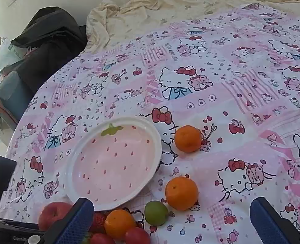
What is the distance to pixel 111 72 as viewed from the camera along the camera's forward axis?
0.607 metres

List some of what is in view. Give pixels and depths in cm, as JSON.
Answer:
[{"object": "dark bag", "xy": [48, 45], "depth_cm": 97.7}, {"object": "plate", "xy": [82, 162], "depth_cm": 36.3}]

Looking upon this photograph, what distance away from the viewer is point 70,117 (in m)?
0.497

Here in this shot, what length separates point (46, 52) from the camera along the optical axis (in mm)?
917

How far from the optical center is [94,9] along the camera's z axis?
1.268 m

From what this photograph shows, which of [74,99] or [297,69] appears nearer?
[297,69]

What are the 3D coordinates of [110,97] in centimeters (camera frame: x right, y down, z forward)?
(-10.7, -6.7, 49.5)

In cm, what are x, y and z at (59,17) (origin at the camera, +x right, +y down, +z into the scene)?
(-66.0, -75.8, 109.1)

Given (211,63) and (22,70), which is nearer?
(211,63)

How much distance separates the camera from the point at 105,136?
39.3cm

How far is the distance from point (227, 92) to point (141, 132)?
0.595 ft

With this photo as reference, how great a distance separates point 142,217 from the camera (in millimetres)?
243

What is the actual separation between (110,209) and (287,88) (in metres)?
0.374

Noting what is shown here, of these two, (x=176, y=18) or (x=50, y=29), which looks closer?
(x=176, y=18)

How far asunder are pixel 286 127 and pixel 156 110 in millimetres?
241

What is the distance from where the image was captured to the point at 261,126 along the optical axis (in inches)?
10.31

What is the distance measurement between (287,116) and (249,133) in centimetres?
7.4

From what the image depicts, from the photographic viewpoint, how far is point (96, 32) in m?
1.194
